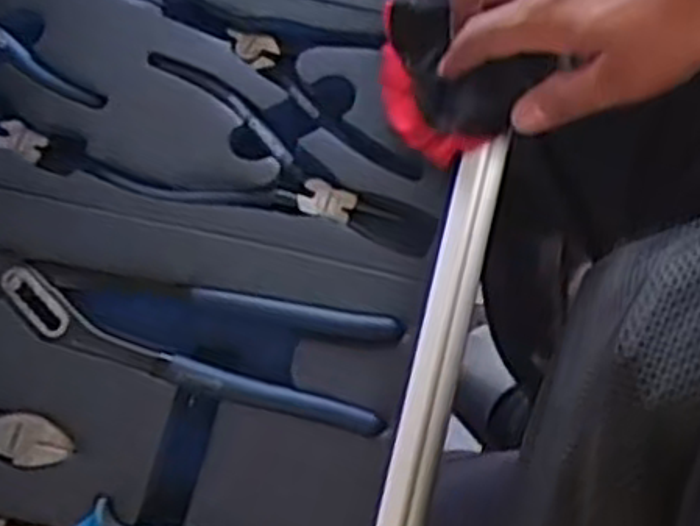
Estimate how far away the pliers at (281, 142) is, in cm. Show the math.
Edges: (149, 56), (425, 252)
Real size across the view ≈ 18.2 cm
Size in the image = sqrt((425 - 149)^2 + (252 - 56)^2) = 339 px
Focal length ≈ 1000 px
Depth = focal length * real size / size in the image = 1000 * 18.2 / 339 = 53.7 cm
